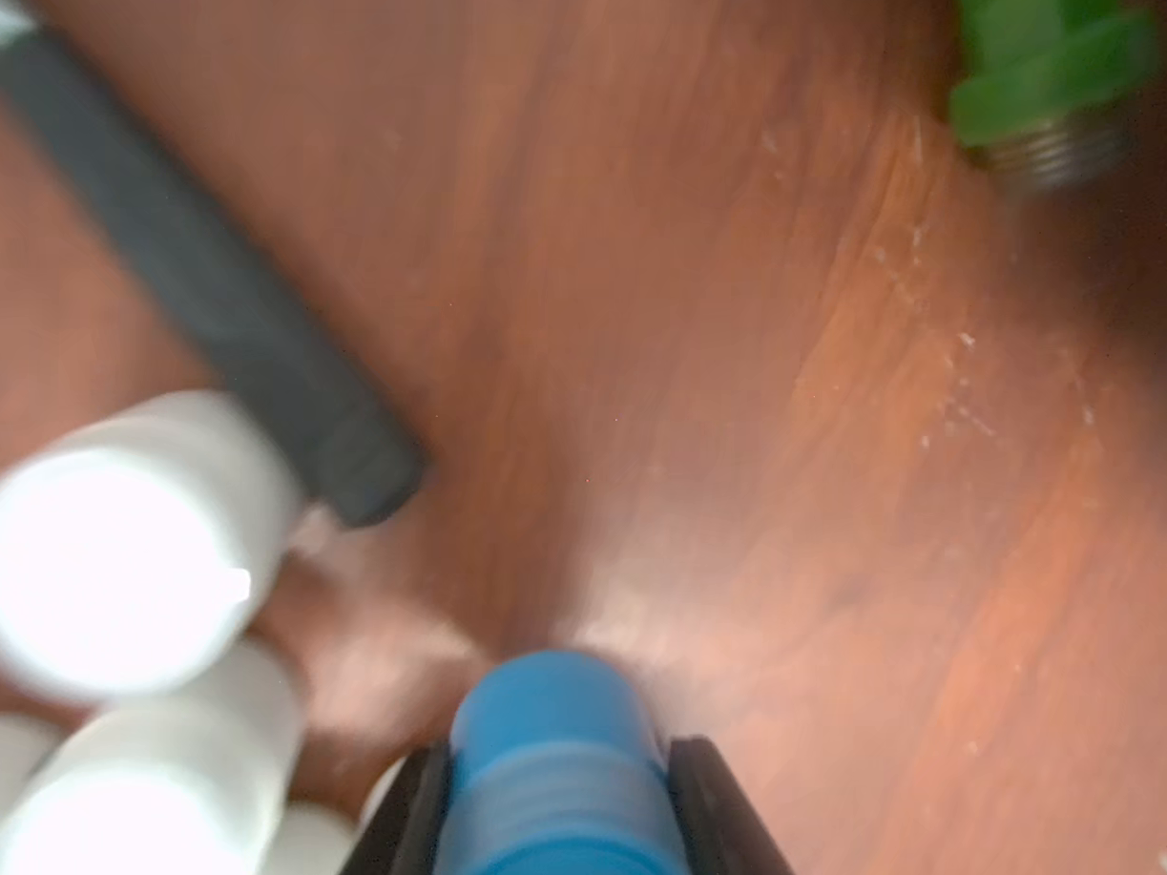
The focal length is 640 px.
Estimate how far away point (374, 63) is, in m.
0.104
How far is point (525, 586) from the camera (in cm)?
12.6
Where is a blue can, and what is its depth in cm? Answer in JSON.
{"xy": [562, 873], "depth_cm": 6.7}
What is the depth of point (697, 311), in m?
0.120
